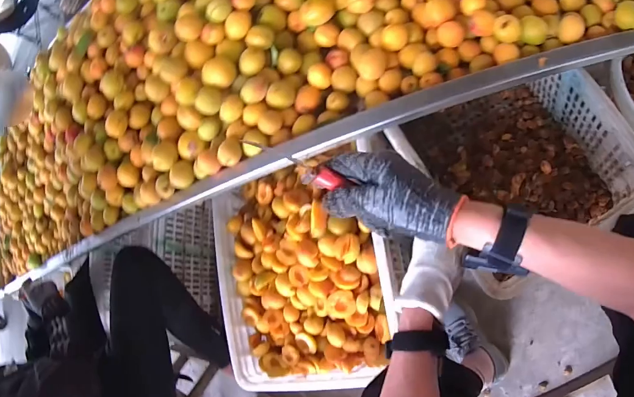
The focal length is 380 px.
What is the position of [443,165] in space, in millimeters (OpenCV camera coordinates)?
(284, -77, 812)

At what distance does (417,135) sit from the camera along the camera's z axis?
0.868 m

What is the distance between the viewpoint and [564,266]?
255 millimetres

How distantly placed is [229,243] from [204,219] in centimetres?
27.1

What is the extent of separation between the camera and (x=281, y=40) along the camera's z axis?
0.523 metres

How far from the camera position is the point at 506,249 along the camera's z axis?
0.275m

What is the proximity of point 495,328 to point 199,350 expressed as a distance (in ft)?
2.274

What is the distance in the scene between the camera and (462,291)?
2.487ft

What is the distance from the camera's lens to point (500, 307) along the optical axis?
0.693 m

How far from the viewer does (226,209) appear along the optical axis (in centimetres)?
77.7

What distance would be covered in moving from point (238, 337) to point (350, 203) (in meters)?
0.502

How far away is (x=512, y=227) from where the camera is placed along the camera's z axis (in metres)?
0.270

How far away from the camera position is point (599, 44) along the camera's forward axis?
323mm

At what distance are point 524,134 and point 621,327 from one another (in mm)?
509

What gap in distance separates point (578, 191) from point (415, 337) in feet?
1.747

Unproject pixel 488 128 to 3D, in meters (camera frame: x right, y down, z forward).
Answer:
(0.382, -0.161, 0.771)

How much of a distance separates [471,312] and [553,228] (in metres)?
0.515

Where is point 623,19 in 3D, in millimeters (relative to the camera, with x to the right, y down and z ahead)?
(369, -233, 311)
